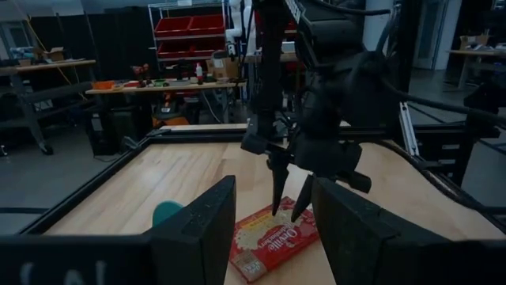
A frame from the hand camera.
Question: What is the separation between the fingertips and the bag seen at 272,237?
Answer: 303mm away.

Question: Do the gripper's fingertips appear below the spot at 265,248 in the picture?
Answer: No.

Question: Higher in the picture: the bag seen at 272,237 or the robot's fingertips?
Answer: The robot's fingertips are higher in the picture.

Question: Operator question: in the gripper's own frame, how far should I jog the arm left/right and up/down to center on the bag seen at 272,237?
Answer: It's 16mm right and 208mm down in the gripper's frame.

